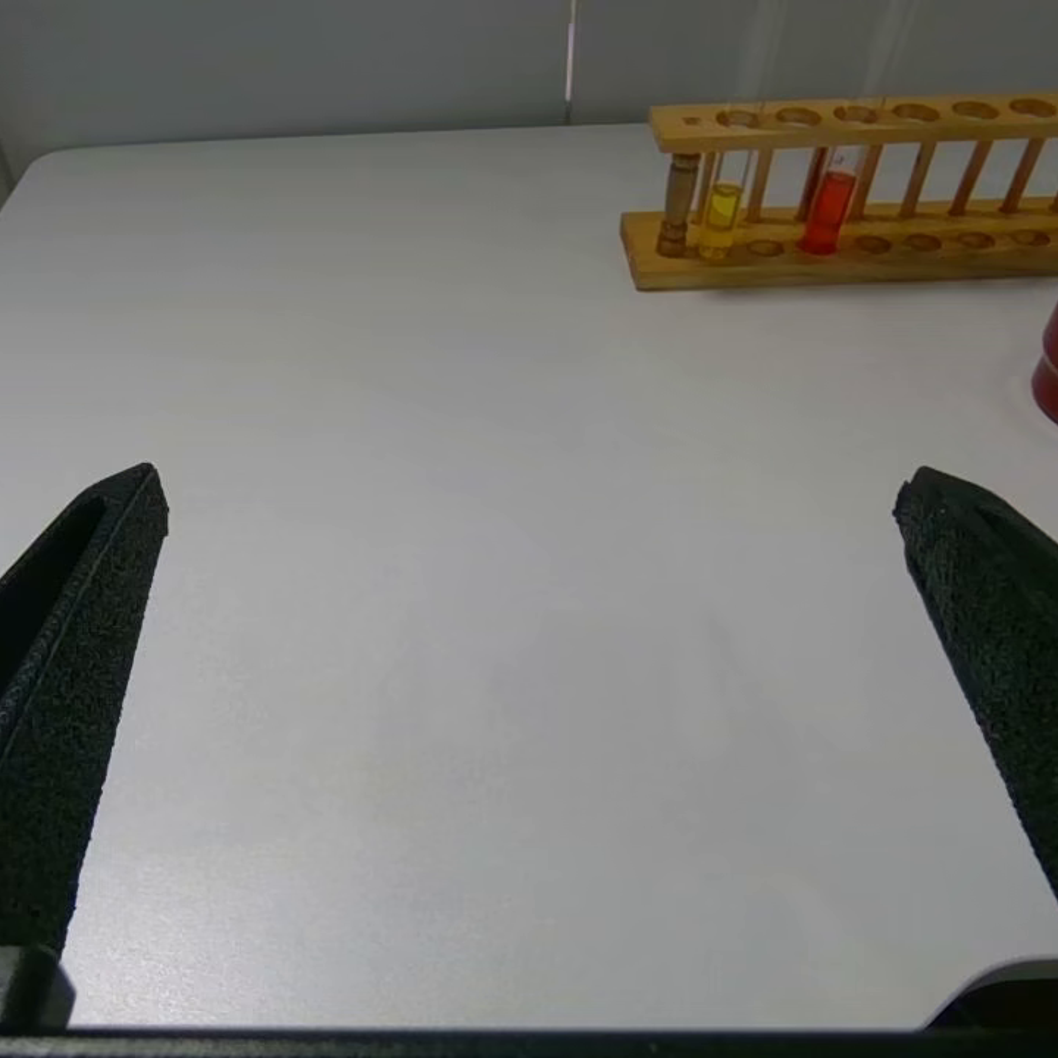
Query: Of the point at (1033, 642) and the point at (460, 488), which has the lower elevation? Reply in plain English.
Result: The one that's lower is the point at (460, 488).
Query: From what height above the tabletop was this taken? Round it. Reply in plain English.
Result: The camera is 29 cm above the tabletop.
